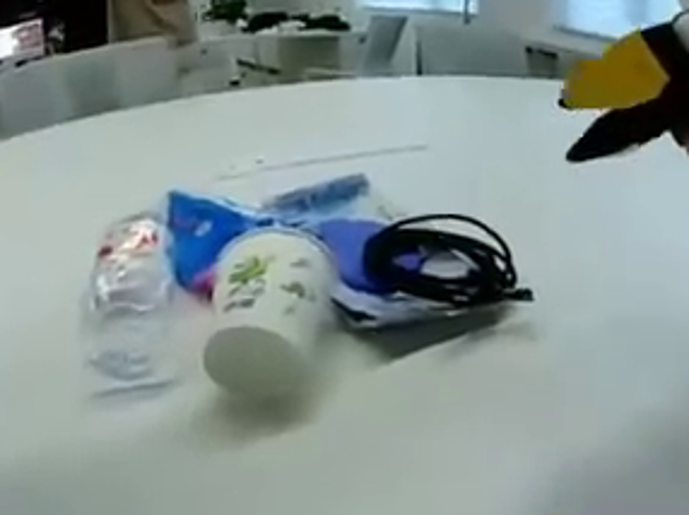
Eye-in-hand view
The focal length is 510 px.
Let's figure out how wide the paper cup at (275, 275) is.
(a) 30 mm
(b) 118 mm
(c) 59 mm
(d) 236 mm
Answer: c
